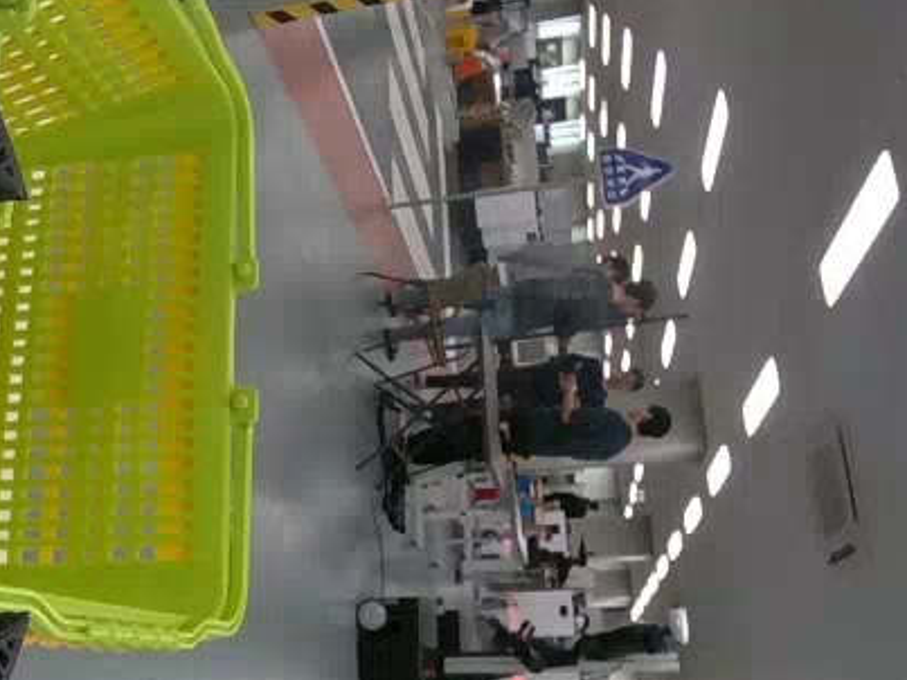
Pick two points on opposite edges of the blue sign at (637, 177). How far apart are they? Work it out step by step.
Real size ~ 41.8 cm
Edges: (602, 177), (665, 177)
Apparent size = 665 - 602 = 63 px
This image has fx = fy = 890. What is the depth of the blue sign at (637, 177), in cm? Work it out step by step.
Depth = focal length * real size / apparent size = 890 * 41.8 / 63 = 590.5 cm
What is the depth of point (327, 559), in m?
4.112
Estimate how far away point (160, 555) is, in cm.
49.5
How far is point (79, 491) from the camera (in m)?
0.513
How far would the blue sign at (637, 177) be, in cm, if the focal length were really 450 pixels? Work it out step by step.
Depth = focal length * real size / apparent size = 450 * 41.8 / 63 = 298.6 cm
